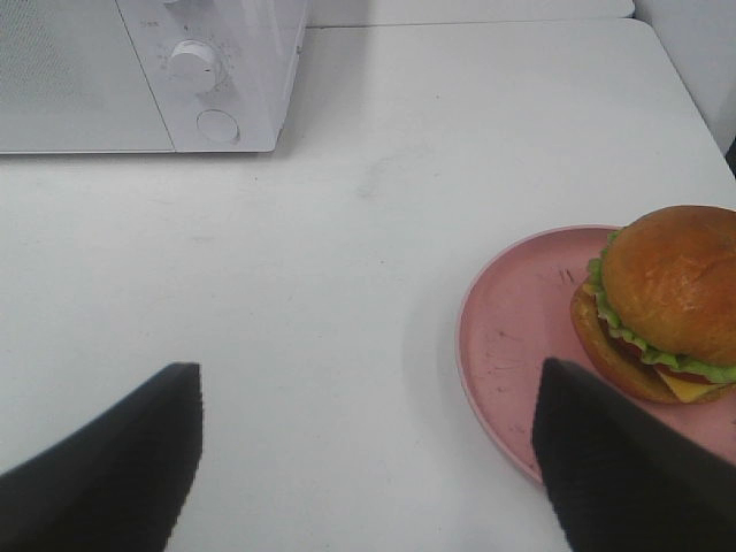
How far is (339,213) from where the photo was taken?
1.610 feet

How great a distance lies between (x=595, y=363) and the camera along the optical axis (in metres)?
0.378

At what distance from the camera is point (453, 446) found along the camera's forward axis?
1.172 feet

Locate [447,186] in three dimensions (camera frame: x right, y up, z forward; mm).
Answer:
(70, 59, 504)

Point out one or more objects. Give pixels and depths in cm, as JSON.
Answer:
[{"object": "pink plate", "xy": [518, 332], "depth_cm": 39.9}, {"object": "burger", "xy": [668, 301], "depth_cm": 32.0}]

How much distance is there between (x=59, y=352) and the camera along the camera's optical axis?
418mm

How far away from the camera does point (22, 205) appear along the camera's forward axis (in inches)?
20.47

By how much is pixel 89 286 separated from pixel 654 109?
0.533 m

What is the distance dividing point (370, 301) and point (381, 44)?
1.178ft

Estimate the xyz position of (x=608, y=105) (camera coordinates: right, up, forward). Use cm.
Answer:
(23.5, 14.5, 56.6)

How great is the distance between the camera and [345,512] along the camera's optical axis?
337 mm

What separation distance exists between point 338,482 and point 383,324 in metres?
0.114

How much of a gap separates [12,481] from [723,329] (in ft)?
1.077

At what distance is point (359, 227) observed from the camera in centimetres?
47.9

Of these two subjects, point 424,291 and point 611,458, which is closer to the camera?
point 611,458

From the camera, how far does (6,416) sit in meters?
0.388

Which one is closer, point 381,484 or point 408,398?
point 381,484

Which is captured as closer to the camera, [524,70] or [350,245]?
[350,245]
